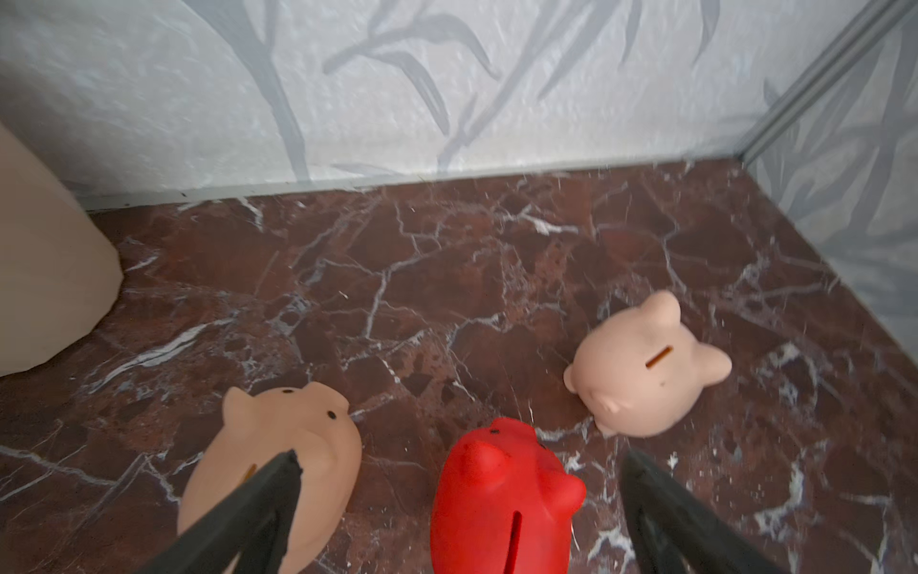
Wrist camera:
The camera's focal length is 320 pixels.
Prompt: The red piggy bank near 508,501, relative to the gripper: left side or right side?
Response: Right.

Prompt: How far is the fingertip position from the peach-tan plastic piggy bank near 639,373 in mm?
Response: 227mm.

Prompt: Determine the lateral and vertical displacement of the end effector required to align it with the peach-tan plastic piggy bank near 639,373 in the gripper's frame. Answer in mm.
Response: Right: 150mm and down: 92mm.

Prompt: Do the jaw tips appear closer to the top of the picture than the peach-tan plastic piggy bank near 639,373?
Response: No.

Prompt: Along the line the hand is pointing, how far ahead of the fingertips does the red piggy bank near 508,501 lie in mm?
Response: 63mm.

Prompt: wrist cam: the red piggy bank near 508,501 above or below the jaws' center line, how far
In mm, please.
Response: Down: 120mm.

